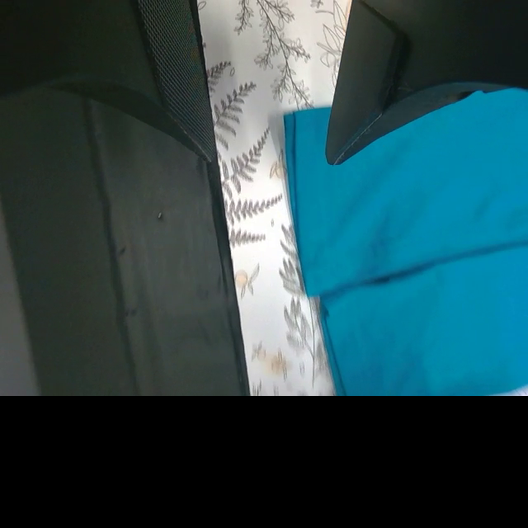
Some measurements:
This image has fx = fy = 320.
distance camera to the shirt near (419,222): 0.22m
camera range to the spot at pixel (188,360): 0.20m
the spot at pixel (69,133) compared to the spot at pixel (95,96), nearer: the spot at pixel (95,96)
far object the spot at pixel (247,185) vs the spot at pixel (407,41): the spot at pixel (247,185)
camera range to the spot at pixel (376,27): 0.08m
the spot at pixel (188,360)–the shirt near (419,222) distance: 0.18m
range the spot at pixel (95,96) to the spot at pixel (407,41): 0.07m
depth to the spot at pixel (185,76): 0.09m
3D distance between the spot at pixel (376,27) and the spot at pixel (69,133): 0.18m
